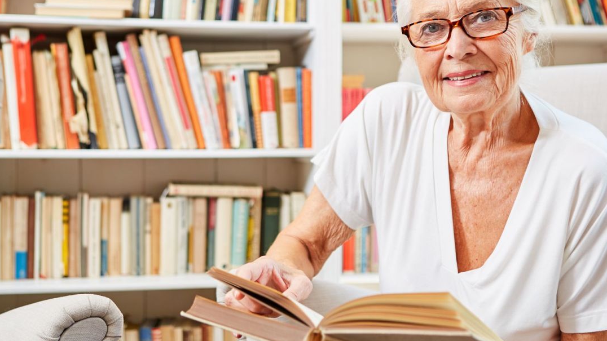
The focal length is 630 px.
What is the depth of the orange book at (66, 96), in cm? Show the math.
Edges: (58, 43), (73, 149)
Actual size ~ 30.0 cm
Size in the image = sqrt((73 - 58)**2 + (149 - 43)**2) = 107 px
Depth = focal length * actual size / size in the image = 630 * 30.0 / 107 = 176.6 cm
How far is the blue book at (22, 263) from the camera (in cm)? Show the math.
Edges: (21, 250), (21, 279)
Actual size ~ 7.9 cm
Size in the image = 279 - 250 = 29 px
Depth = focal length * actual size / size in the image = 630 * 7.9 / 29 = 171.6 cm
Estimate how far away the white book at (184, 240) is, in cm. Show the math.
Edges: (183, 197), (183, 273)
Actual size ~ 22.5 cm
Size in the image = 273 - 197 = 76 px
Depth = focal length * actual size / size in the image = 630 * 22.5 / 76 = 186.5 cm
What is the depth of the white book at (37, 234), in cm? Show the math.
Edges: (39, 190), (35, 279)
Actual size ~ 25.0 cm
Size in the image = sqrt((39 - 35)**2 + (279 - 190)**2) = 89 px
Depth = focal length * actual size / size in the image = 630 * 25.0 / 89 = 177.0 cm
